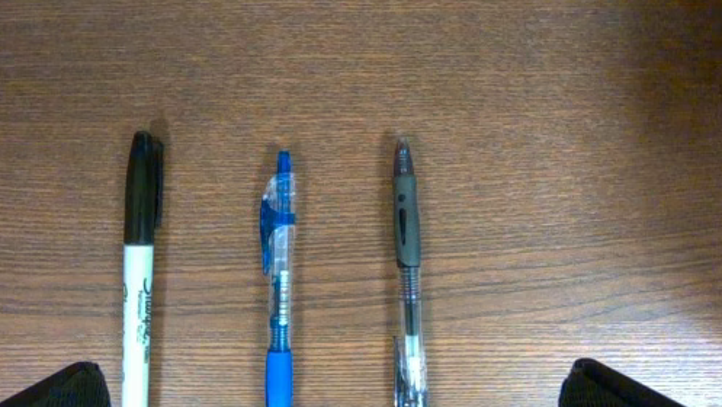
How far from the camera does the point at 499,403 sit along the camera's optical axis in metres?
0.215

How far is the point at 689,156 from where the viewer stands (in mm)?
225

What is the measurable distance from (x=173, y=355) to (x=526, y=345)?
162 millimetres

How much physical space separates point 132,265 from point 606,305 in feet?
0.703

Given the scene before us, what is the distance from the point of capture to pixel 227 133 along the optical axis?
217mm

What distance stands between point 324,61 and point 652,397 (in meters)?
0.185

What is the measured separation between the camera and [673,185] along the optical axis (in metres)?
0.224

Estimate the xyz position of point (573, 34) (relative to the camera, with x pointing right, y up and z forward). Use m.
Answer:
(0.099, 0.079, 0.226)

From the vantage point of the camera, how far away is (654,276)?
221 millimetres

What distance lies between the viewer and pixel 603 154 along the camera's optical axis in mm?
223

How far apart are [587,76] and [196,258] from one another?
0.200 meters

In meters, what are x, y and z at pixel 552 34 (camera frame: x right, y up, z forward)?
(0.089, 0.079, 0.225)

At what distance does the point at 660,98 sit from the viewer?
226mm

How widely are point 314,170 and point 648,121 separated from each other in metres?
0.157

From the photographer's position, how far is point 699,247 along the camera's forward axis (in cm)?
22.3

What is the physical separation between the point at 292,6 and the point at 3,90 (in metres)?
0.141

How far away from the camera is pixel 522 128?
22.2 cm

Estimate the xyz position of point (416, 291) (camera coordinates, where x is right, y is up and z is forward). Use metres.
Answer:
(0.024, -0.039, 0.211)
